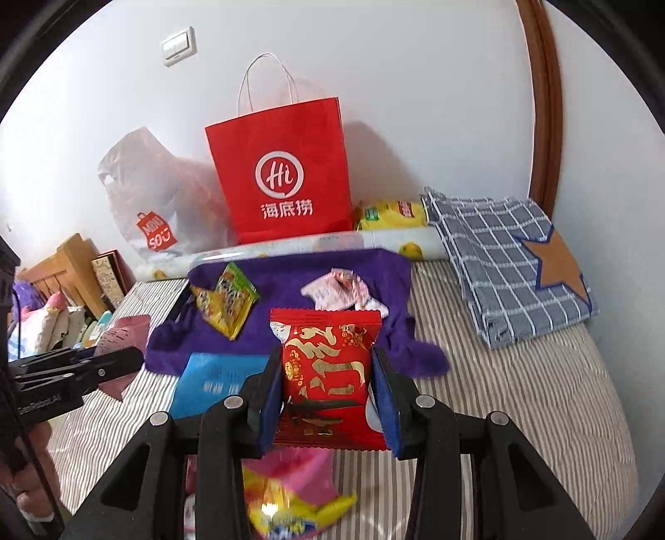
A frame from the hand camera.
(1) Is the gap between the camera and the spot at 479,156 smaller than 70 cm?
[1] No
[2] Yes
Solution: [2] Yes
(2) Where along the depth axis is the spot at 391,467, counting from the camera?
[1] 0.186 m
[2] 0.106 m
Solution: [1] 0.186 m
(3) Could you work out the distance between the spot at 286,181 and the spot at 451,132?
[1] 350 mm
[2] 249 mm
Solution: [1] 350 mm
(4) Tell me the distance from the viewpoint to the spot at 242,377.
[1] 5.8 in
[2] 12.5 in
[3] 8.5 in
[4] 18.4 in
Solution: [3] 8.5 in
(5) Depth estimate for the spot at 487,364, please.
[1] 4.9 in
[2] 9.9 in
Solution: [2] 9.9 in
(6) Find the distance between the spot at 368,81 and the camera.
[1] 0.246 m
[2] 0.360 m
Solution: [2] 0.360 m
